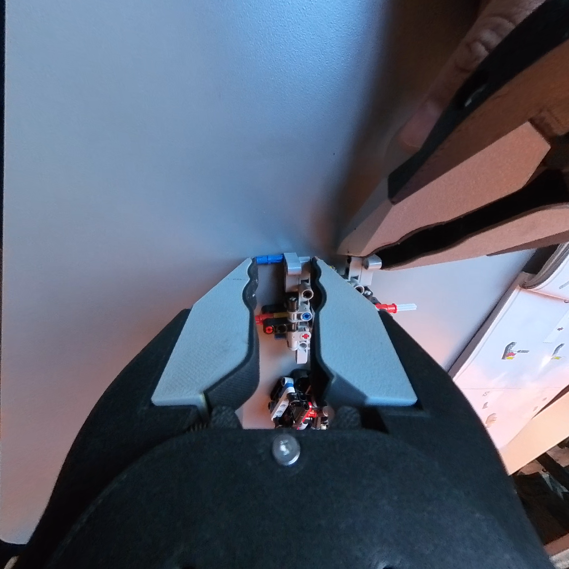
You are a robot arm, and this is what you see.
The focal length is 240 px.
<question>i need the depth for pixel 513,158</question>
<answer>70 millimeters.</answer>
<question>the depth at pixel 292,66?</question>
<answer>111 millimeters.</answer>
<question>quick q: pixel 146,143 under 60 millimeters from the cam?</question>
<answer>No.</answer>
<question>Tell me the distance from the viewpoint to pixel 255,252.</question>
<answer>151 millimeters.</answer>
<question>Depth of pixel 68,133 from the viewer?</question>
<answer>107 millimeters.</answer>
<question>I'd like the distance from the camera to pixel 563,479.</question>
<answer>1278 millimeters.</answer>
